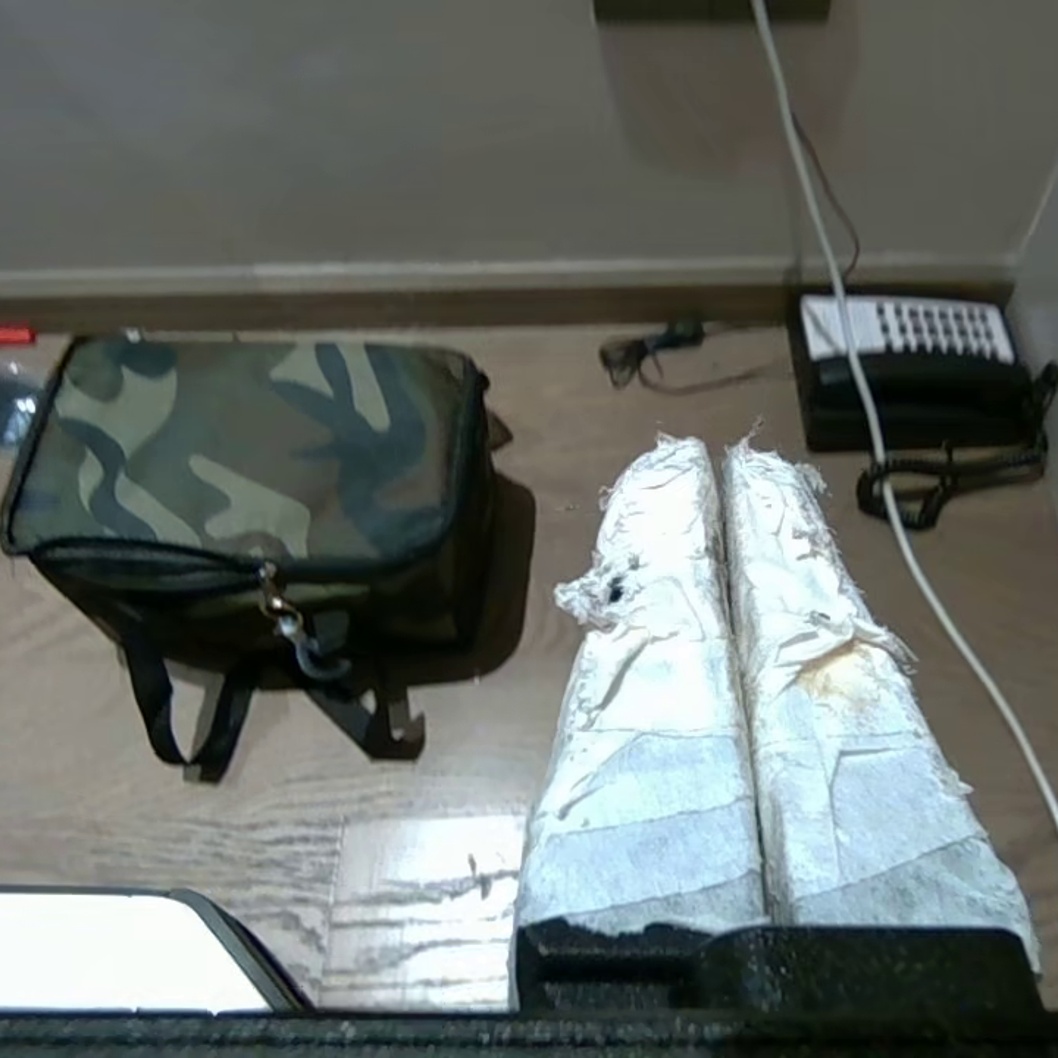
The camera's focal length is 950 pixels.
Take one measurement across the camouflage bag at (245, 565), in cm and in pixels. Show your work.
Actual size ≈ 30.0 cm
Edge pixels: (243, 722), (249, 343)
Size in the image = √((249 − 243)² + (722 − 343)²) = 379 px
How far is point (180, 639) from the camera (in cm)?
71.5
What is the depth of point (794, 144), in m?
0.801
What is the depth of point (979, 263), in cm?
93.0
